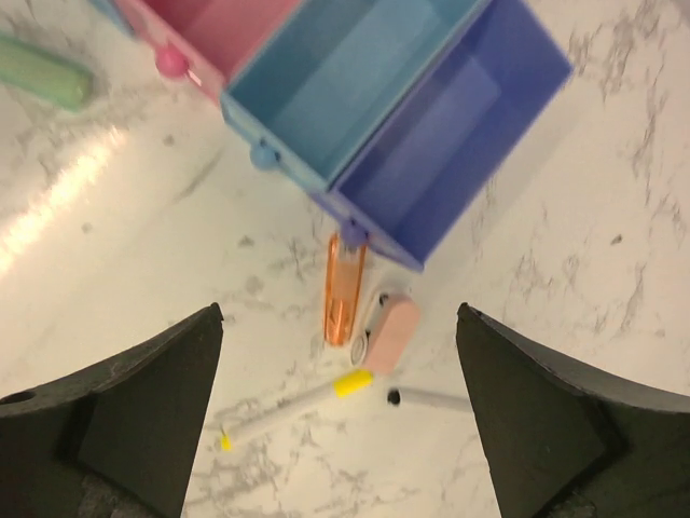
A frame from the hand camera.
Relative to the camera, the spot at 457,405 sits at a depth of 352 mm.
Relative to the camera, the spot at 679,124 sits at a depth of 379 mm.
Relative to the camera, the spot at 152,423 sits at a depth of 97 mm.
